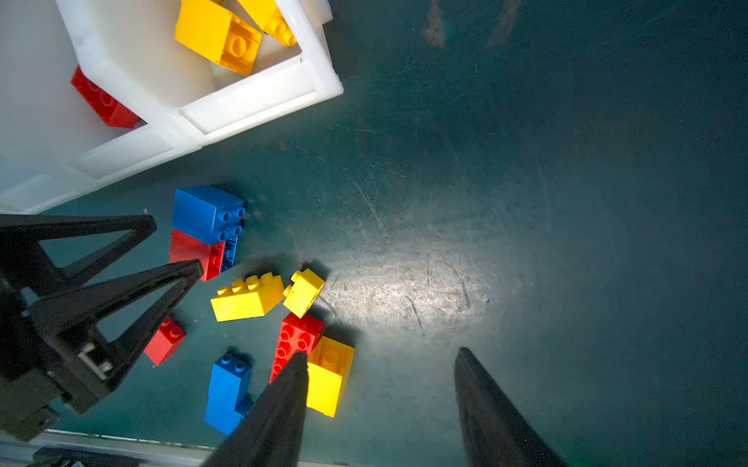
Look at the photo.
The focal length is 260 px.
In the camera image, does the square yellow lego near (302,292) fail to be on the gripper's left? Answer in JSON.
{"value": "no"}
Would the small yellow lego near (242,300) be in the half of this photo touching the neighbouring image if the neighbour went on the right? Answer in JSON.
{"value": "no"}
